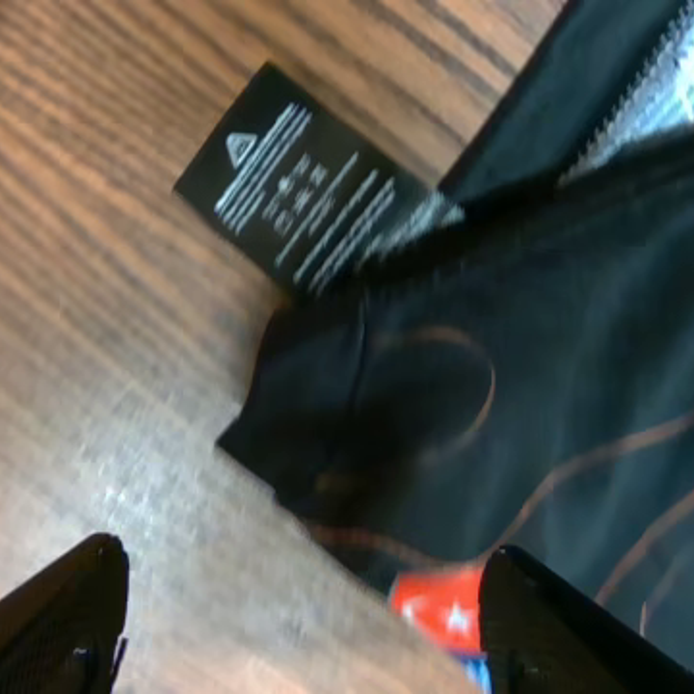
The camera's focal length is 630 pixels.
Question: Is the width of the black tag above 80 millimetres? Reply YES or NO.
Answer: NO

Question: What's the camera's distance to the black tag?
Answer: About 117 millimetres from the camera.

